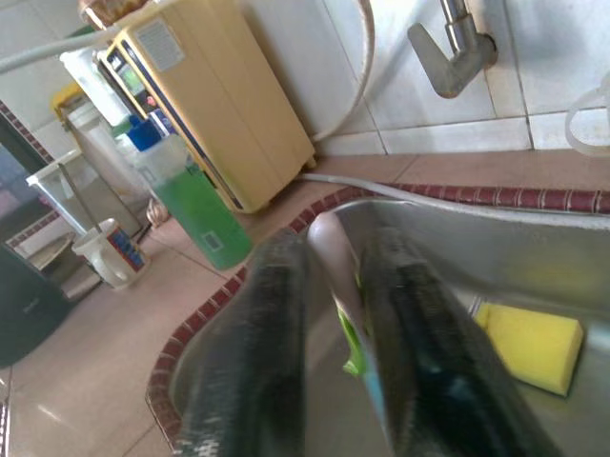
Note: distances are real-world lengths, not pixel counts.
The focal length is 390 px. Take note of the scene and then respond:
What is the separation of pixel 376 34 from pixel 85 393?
19.98 inches

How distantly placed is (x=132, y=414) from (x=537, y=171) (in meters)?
0.432

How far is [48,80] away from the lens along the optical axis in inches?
35.07

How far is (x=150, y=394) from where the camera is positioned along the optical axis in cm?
36.3

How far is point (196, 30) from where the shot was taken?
0.460 metres

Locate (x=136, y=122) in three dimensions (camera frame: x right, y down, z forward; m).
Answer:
(-0.187, -0.113, 0.420)

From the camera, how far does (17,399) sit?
49.4 centimetres

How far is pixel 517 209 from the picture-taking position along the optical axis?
32.8cm

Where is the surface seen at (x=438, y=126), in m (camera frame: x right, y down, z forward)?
(0.150, -0.112, 0.433)

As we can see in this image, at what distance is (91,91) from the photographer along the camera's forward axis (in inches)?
27.13

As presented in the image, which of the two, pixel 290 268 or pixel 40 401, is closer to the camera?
pixel 290 268

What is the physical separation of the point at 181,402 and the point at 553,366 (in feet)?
1.106

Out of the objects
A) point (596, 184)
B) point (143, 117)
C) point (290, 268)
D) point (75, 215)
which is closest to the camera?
point (290, 268)

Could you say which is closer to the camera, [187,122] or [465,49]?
[465,49]

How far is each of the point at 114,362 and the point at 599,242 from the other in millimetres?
489

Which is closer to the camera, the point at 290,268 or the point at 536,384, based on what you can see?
the point at 290,268

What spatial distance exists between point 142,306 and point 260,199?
0.718 ft

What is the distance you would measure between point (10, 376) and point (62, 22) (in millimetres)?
770

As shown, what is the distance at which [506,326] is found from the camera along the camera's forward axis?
38.2 cm

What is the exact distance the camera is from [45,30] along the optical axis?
33.97 inches

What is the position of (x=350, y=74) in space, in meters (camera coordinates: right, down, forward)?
(0.055, -0.187, 0.474)

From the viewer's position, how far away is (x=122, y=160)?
89.0 cm

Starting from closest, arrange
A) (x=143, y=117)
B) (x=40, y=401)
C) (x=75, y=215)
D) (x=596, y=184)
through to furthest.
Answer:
1. (x=596, y=184)
2. (x=40, y=401)
3. (x=143, y=117)
4. (x=75, y=215)
